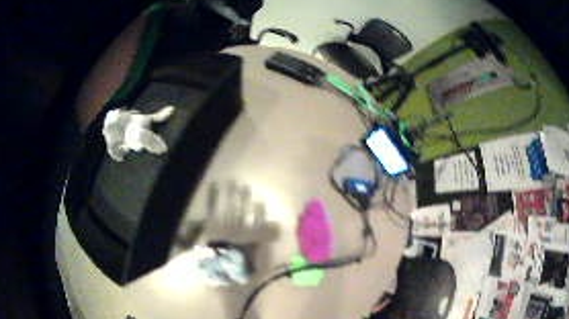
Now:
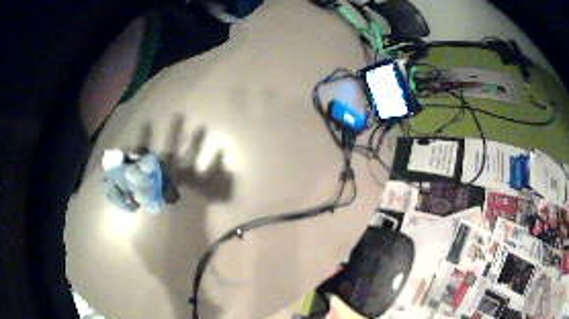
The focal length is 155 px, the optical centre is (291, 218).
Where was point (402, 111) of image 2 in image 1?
[402, 167]
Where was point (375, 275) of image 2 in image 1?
[420, 303]
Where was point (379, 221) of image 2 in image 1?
[419, 250]
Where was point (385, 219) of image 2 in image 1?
[425, 246]
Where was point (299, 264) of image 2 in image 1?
[340, 304]
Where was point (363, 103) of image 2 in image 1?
[371, 165]
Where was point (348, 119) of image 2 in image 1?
[361, 188]
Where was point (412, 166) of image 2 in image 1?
[439, 188]
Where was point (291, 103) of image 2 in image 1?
[315, 192]
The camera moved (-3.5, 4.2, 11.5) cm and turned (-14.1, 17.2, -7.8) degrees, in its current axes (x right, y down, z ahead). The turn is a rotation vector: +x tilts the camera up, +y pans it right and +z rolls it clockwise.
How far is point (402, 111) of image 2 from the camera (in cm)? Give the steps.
In image 1: (402, 167)
Lens distortion: too large to triangulate
Depth ≈ 22.3 cm
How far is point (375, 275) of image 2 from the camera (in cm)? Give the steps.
In image 1: (420, 303)
Lens distortion: too large to triangulate
Depth ≈ 67.2 cm
